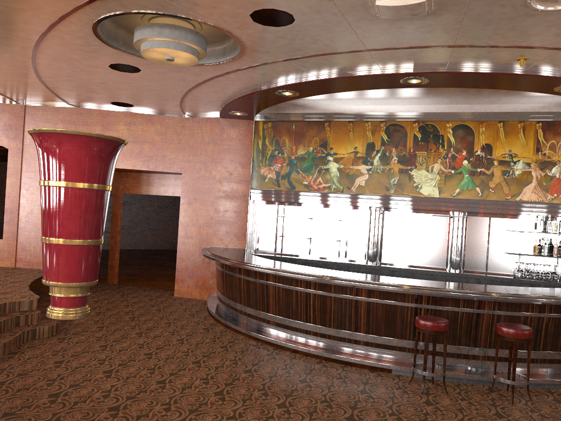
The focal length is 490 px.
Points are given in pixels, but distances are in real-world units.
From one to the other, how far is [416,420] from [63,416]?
9.87 feet

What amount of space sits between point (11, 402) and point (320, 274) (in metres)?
3.47

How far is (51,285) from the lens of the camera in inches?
76.6

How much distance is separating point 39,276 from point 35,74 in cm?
347

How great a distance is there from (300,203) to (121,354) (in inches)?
185

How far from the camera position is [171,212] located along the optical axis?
68.6 feet

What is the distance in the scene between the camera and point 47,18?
16.4 ft

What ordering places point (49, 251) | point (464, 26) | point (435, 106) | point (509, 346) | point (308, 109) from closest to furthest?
point (49, 251) < point (464, 26) < point (509, 346) < point (435, 106) < point (308, 109)

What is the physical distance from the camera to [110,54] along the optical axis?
6050 mm

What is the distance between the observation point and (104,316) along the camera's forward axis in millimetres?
7575

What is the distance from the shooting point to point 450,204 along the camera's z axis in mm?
8295

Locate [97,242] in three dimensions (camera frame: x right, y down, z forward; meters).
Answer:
(-0.76, 0.10, 2.01)

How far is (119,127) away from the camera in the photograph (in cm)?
945

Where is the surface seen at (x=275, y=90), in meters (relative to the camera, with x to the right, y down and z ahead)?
(-0.08, -1.83, 7.01)

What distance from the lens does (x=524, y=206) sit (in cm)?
794

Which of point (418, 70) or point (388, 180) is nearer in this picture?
point (418, 70)

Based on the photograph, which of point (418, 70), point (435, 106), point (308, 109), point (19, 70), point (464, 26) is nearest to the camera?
point (464, 26)

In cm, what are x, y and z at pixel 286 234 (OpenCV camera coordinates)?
(12, 34, 945)

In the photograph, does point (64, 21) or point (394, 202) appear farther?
point (394, 202)

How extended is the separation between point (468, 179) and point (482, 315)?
3343mm

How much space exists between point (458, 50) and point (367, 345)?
3498mm

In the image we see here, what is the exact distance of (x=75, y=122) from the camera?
934 centimetres
